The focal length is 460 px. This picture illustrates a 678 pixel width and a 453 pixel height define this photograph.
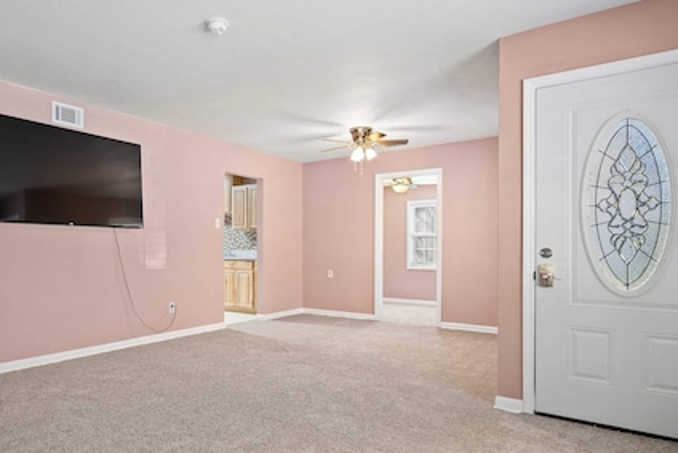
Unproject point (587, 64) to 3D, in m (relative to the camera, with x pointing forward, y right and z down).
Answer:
(3.16, 1.51, -0.99)

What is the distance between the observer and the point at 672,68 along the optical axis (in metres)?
2.94

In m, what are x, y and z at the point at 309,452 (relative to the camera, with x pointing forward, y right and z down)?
(2.37, -0.17, 1.19)

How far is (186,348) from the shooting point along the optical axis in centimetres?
471

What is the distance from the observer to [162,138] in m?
5.25

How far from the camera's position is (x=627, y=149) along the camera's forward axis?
3.03m

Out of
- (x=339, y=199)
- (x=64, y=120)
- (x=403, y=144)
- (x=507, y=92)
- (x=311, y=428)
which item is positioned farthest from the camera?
(x=339, y=199)

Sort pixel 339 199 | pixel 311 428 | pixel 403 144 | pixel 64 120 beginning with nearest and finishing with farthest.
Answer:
pixel 311 428, pixel 64 120, pixel 403 144, pixel 339 199

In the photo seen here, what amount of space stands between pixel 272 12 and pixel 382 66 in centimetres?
122

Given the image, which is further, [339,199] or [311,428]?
[339,199]

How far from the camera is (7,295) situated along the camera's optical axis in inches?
142

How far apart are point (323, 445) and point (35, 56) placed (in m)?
3.42

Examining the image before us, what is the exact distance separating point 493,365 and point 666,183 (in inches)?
87.6

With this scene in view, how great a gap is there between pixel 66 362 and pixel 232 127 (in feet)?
10.4

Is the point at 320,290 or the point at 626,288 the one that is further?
the point at 320,290

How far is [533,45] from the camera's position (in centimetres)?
333

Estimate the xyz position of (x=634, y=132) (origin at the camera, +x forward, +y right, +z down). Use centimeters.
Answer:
(302, 170, -55)

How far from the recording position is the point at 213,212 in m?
5.99

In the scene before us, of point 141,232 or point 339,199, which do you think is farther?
point 339,199

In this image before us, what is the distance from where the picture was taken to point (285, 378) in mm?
3748

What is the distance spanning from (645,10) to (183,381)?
3972 millimetres

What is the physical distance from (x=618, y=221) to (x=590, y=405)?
3.72 feet

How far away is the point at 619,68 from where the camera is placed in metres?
3.06
